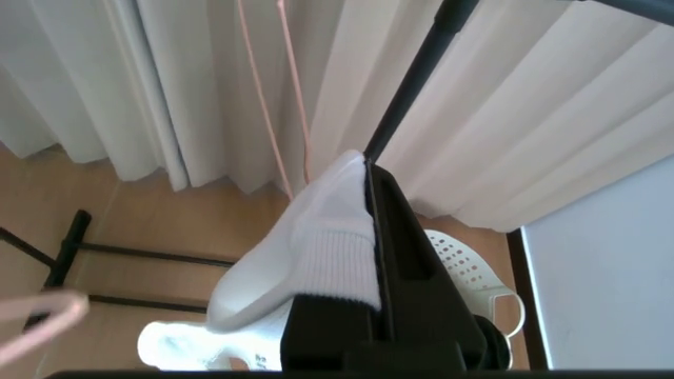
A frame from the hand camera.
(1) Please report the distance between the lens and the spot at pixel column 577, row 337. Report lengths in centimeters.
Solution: Somewhere near 111.6 centimetres.
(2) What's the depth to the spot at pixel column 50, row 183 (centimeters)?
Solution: 117.9 centimetres or so.
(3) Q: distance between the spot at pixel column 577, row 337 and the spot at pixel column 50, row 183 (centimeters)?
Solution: Best guess: 189.5 centimetres.
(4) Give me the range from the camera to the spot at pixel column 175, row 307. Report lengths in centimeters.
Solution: About 109.4 centimetres from the camera.
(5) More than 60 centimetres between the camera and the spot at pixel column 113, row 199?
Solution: Yes
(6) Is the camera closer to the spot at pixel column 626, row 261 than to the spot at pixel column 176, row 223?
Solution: Yes
